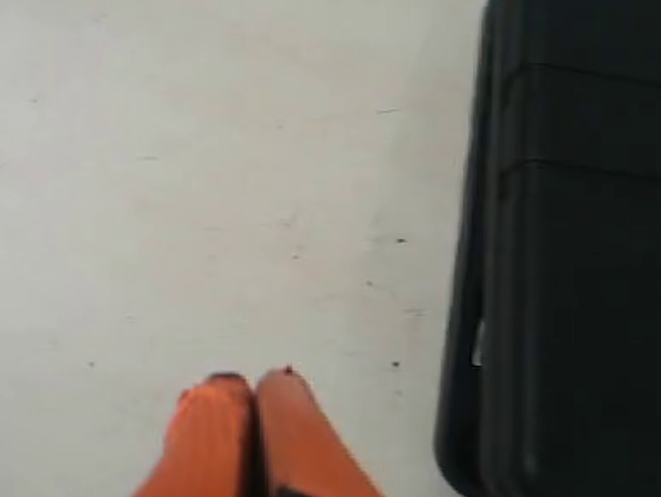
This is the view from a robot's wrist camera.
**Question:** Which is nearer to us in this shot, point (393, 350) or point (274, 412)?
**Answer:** point (274, 412)

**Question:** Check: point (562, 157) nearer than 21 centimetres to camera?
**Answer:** no

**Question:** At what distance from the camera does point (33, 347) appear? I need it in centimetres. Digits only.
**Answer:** 34.3

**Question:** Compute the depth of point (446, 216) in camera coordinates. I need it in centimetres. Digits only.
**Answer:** 37.0

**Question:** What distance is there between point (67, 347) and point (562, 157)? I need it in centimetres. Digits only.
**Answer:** 21.2

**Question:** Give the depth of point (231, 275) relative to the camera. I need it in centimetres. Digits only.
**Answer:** 35.6

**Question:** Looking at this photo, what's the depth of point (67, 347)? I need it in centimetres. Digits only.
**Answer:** 34.5

